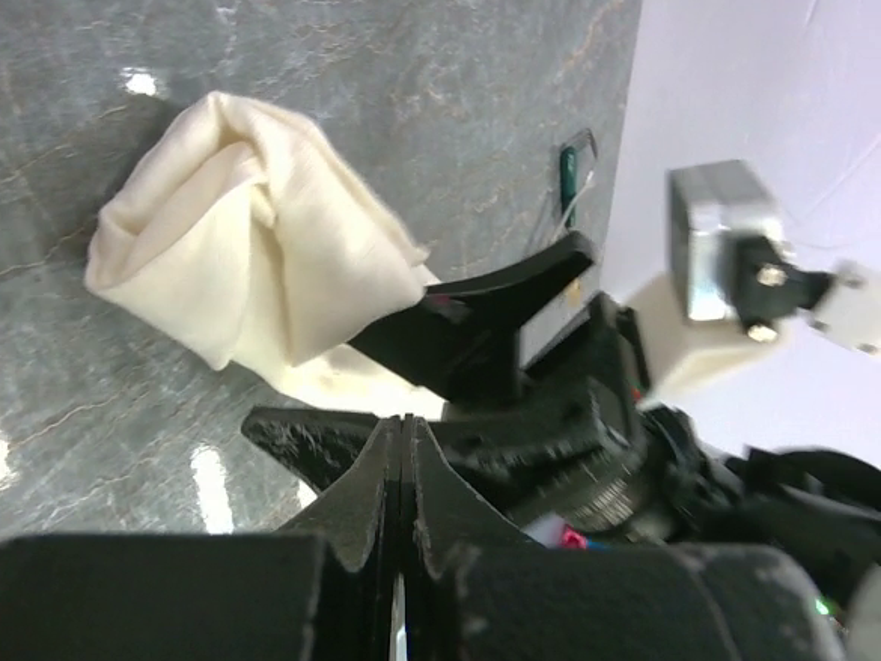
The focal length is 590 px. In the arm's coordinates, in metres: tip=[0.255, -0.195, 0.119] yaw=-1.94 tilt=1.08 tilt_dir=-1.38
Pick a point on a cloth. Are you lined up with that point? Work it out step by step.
Cloth: at (243, 240)
Spot straight below the gripper: (130, 340)
Offset right in the image ≈ 0.027 m
Offset up in the image ≈ 0.034 m
Image right, in the arm's axes = (cos(yaw), sin(yaw)) = (cos(-1.94), sin(-1.94)) = (-0.361, -0.933)
Image up, in the arm's axes = (-sin(yaw), cos(yaw)) = (0.933, -0.361)
Move = offset right × image right + offset up × image up = 0.027 × (-0.361, -0.933) + 0.034 × (0.933, -0.361) = (0.022, -0.037) m
Target = tip + move = (0.255, -0.195) + (0.022, -0.037) = (0.277, -0.232) m
Length of the move = √(0.022² + (-0.037)²) = 0.043 m
Lined up (within 0.02 m)? 0.043 ≥ 0.02, so no
